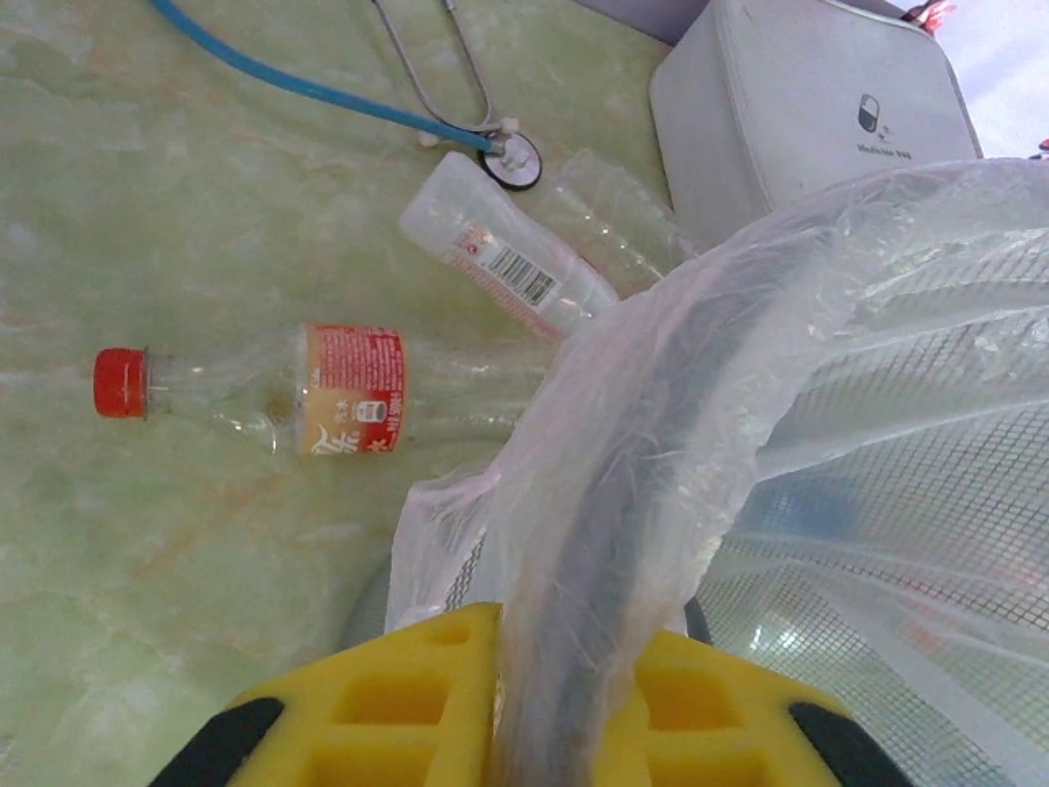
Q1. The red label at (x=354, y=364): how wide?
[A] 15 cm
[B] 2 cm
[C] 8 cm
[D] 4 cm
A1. D

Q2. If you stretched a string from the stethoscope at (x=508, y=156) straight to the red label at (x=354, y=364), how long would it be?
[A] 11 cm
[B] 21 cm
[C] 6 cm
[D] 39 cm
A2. B

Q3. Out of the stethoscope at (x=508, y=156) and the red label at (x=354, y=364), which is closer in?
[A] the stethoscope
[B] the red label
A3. B

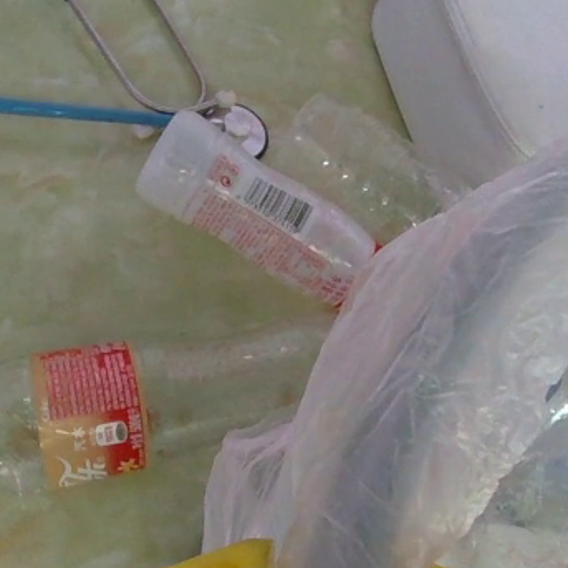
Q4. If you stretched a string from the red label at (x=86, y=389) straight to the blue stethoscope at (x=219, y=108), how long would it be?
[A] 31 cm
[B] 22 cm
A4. B

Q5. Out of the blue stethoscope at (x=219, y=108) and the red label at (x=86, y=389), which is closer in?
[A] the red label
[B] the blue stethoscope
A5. A

